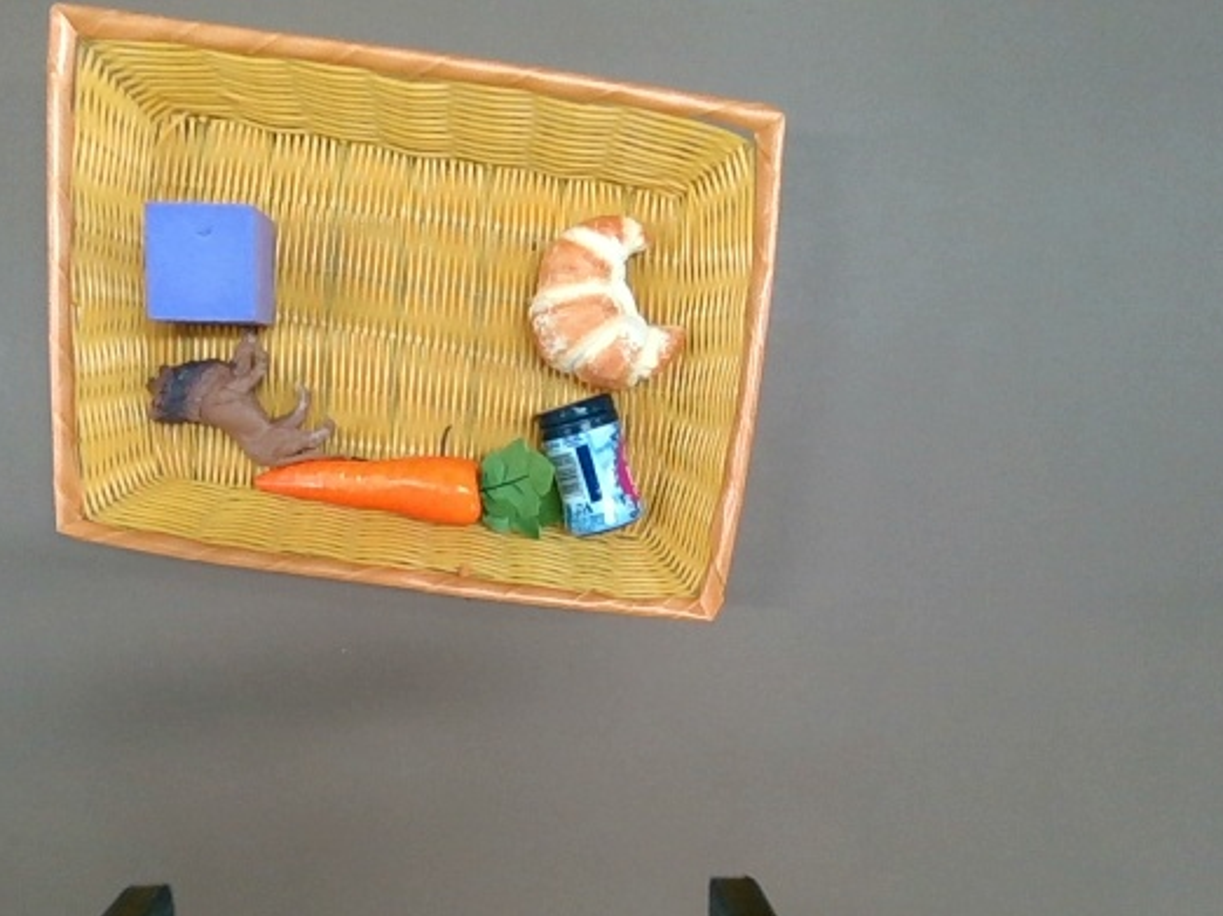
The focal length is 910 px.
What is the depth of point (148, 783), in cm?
61.0
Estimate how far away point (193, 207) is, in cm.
48.9
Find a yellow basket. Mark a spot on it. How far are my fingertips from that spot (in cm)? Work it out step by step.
Where the fingertips would meet: at (447, 893), depth ≈ 16.4 cm
Yellow basket: at (415, 174), depth ≈ 54.2 cm
Ahead = object depth - fingertip depth = 54.2 - 16.4 = 37.8 cm
Right of the fingertips ≈ -4.4 cm
Down from the fingertips ≈ -29.3 cm
Straight-line distance = sqrt(ahead^2 + right^2 + down^2) = sqrt(37.8^2 + (-4.4)^2 + (-29.3)^2) = 48.0 cm
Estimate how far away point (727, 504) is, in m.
0.53
